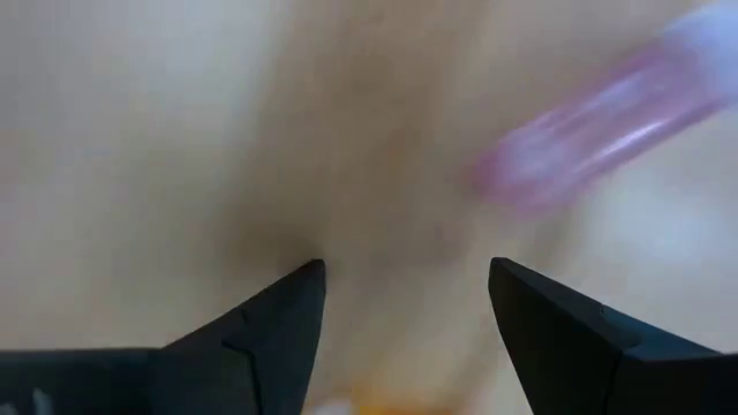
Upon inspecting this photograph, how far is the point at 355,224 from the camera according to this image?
10.9cm

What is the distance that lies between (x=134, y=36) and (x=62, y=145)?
33mm

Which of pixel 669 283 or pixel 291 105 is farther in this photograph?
pixel 669 283

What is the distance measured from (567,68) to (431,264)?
68mm

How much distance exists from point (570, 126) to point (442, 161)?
40 mm

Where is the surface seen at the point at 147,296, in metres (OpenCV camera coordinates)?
(-0.065, 0.025, 0.106)

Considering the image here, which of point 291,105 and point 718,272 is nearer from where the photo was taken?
point 291,105

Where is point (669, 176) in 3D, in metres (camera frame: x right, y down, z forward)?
(0.096, -0.011, 0.120)

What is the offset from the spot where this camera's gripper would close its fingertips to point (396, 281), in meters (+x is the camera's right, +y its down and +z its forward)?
(-0.003, 0.003, 0.007)

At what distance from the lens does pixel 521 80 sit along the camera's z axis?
0.103 meters

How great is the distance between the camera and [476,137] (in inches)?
4.18

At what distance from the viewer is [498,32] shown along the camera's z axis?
9.8 cm

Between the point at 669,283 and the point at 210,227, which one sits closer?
the point at 210,227

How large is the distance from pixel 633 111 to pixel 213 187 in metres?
0.123

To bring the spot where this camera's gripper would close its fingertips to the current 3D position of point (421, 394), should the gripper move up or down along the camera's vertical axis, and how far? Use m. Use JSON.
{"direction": "down", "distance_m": 0.047}

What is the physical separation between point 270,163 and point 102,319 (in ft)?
0.221

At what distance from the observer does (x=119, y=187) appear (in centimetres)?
9.6

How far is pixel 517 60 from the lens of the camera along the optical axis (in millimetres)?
101

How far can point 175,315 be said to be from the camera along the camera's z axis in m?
0.109

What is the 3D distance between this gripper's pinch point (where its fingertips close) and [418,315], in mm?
20

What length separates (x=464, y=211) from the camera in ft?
0.370

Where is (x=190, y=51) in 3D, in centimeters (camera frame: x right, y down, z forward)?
(-4.4, -3.8, 8.9)

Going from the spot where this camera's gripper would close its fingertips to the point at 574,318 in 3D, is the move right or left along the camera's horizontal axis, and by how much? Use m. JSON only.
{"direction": "right", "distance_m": 0.027}

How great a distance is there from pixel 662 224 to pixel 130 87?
0.539 feet

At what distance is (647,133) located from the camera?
0.114 meters
